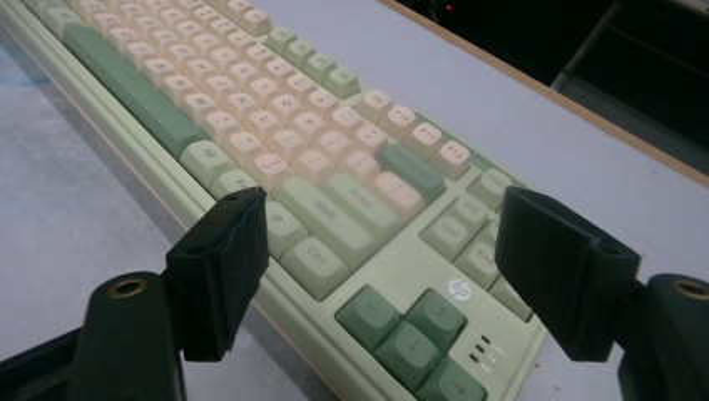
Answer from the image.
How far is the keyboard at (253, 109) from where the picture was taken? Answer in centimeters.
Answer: 19.6 cm
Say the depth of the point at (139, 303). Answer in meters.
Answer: 0.061 m
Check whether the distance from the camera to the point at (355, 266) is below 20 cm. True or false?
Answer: True
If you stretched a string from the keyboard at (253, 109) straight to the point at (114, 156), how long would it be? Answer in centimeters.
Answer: 7.4 cm
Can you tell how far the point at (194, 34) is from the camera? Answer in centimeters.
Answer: 23.1 cm
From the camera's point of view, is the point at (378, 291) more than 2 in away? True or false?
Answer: True
